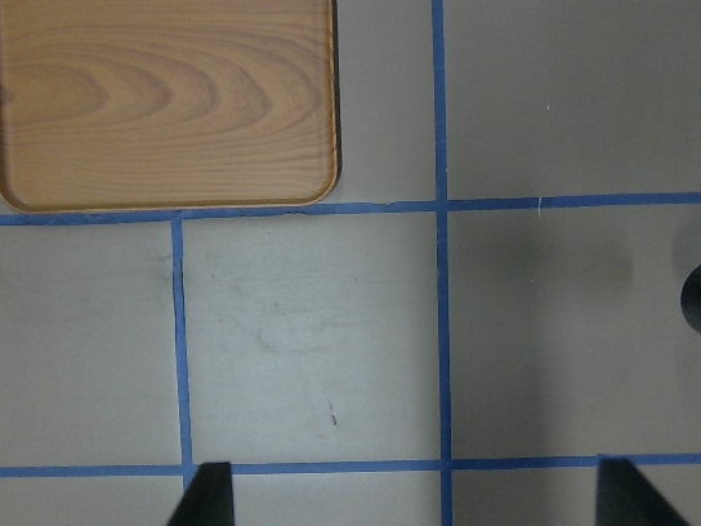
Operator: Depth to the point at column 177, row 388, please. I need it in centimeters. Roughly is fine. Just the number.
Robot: 56
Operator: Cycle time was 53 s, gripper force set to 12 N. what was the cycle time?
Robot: The cycle time was 53 s.
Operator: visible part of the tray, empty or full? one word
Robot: Empty
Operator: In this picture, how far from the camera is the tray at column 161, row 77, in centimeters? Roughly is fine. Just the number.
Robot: 54
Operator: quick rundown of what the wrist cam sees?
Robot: A grey work surface is divided into a grid by blue lines, with part of a wood-grain tray at the top left. A dark rounded object is cut off at the right edge, and two black gripper fingers show at the bottom.
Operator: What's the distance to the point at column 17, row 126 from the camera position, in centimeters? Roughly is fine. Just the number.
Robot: 54
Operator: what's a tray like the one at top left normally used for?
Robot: It's normally used for holding or carrying items.
